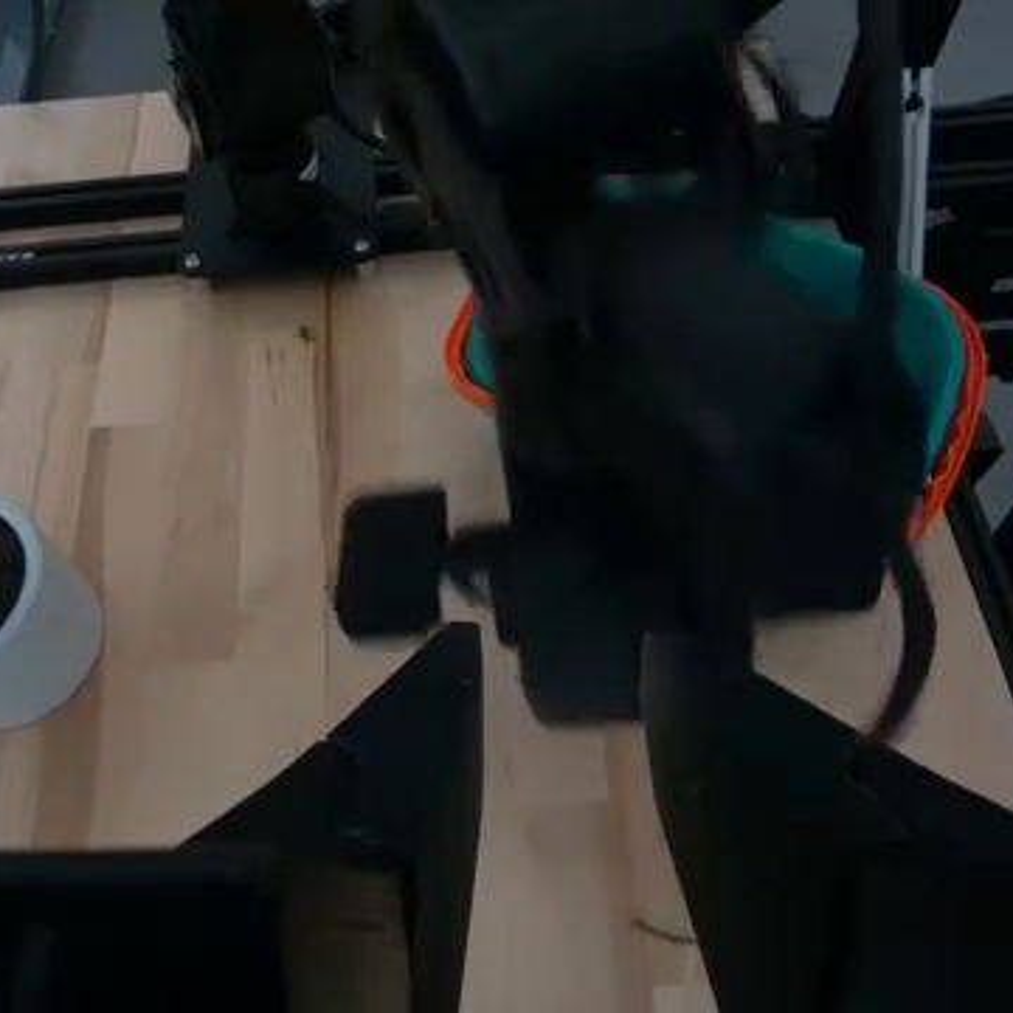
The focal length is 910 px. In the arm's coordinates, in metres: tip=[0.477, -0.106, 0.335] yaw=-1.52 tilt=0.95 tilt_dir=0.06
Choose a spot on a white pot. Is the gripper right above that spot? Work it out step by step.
White pot: pixel (12, 679)
Spot straight below the gripper: (524, 1002)
Error right in the picture ~ -0.233 m
Error up in the picture ~ 0.127 m
Picture right, in the arm's axes = (cos(yaw), sin(yaw)) = (cos(-1.52), sin(-1.52)) = (0.051, -0.999)
Picture up, in the arm's axes = (-sin(yaw), cos(yaw)) = (0.999, 0.051)
Move = error right * picture right + error up * picture up = -0.233 * (0.051, -0.999) + 0.127 * (0.999, 0.051) = (0.115, 0.239) m
New position = tip + move = (0.477, -0.106) + (0.115, 0.239) = (0.592, 0.133) m
Distance to move = sqrt(0.115**2 + 0.239**2) = 0.265 m
Lined up (within 0.02 m)? 0.265 >= 0.02, so no
